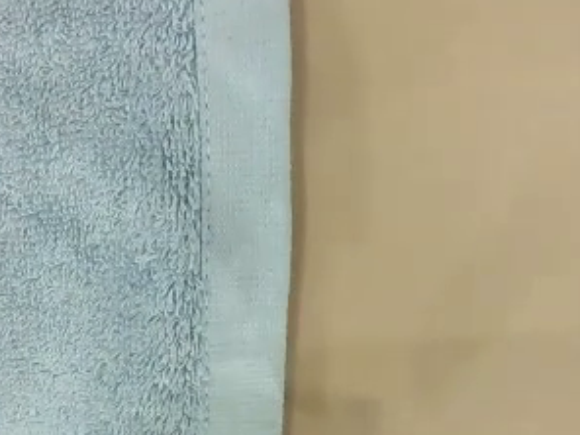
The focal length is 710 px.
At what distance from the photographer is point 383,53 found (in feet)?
0.480

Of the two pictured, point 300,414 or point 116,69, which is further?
point 300,414

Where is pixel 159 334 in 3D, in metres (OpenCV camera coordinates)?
(-0.030, 0.026, 0.158)

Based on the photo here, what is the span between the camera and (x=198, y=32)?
0.470ft

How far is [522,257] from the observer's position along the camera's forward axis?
15.8cm

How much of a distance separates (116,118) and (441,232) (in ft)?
0.244

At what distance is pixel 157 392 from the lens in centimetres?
16.1

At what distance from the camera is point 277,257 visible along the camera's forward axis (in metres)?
0.155

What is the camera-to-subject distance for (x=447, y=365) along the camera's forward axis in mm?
163

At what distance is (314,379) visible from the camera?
162mm

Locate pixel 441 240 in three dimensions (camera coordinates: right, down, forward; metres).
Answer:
(0.034, 0.004, 0.156)

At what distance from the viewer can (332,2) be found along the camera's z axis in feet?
0.471

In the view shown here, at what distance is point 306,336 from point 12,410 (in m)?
0.075

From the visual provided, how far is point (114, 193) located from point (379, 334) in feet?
0.220

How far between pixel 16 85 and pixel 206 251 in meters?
0.055

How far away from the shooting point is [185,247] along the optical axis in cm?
15.4

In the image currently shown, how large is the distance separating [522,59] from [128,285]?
0.100 m

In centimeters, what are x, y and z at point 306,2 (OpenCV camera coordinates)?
(0.4, -4.4, 14.3)
